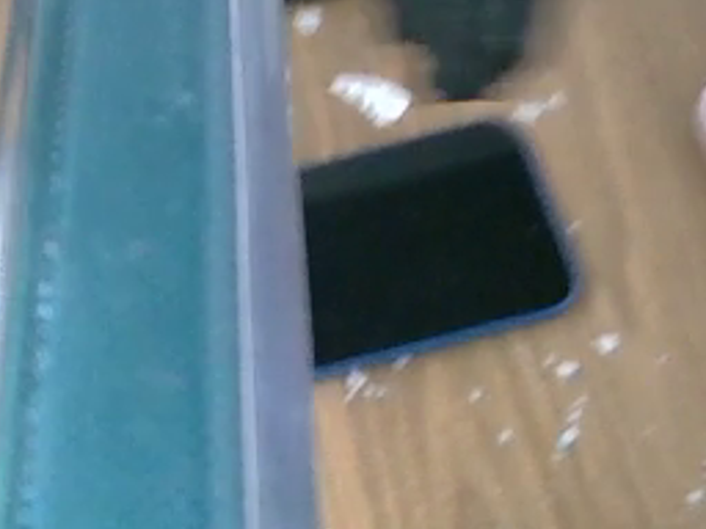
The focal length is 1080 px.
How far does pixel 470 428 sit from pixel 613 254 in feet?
0.243

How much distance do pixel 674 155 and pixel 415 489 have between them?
0.141 m

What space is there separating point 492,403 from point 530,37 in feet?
0.873

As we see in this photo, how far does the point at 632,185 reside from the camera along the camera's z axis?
14.55 inches

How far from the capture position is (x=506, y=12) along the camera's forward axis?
0.274 feet

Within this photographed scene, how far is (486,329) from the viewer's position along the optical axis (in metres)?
0.343

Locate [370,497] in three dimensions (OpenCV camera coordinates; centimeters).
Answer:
(0.5, 7.0, 33.0)

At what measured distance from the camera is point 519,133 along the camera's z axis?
14.80 inches

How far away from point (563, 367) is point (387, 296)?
0.058 m

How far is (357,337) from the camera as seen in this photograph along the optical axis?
0.340 metres

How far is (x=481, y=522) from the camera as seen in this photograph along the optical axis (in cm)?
32.8

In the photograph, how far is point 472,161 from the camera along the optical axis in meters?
0.363

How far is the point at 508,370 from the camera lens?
34.5 cm

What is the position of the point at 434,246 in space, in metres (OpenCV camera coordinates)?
(0.025, -0.006, 0.351)

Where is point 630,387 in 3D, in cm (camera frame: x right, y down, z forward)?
(8.3, 3.8, 34.5)

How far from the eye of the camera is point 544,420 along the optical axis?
0.340m
